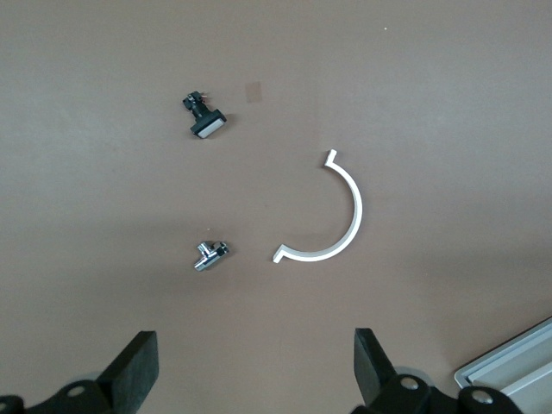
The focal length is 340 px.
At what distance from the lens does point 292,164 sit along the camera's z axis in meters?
0.519

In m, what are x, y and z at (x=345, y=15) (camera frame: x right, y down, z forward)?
(0.098, -0.286, 0.486)

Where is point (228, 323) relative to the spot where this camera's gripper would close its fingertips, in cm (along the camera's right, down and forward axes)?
(-7.4, 12.6, 39.4)

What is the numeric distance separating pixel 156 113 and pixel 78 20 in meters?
0.176

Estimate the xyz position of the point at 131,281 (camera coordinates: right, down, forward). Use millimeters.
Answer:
(-244, 117, 551)

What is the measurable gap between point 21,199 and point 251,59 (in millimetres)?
429

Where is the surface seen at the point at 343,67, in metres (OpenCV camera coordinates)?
(0.097, -0.214, 0.497)

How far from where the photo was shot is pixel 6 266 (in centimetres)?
55.1

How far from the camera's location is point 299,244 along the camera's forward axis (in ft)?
1.760

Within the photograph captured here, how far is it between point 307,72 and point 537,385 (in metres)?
0.622

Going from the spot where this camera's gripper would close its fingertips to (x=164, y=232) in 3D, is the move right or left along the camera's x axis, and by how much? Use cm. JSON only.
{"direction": "left", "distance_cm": 17.4}

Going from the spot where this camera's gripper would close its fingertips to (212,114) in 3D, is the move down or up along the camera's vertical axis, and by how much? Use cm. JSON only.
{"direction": "up", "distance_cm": 20.3}

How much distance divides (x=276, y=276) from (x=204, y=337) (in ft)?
0.534

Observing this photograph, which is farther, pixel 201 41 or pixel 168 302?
pixel 168 302

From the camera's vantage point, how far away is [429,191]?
0.521 meters

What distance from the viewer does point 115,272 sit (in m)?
0.549

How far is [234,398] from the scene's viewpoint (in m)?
0.578

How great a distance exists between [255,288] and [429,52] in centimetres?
45.1

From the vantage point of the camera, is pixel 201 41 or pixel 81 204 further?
pixel 81 204

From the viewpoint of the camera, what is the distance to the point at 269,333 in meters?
0.559

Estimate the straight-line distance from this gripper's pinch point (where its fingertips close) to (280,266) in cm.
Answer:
37.9

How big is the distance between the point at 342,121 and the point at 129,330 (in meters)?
0.491

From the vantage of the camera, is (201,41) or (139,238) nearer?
(201,41)

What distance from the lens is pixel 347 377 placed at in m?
0.569

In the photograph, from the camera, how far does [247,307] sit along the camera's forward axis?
1.815 ft
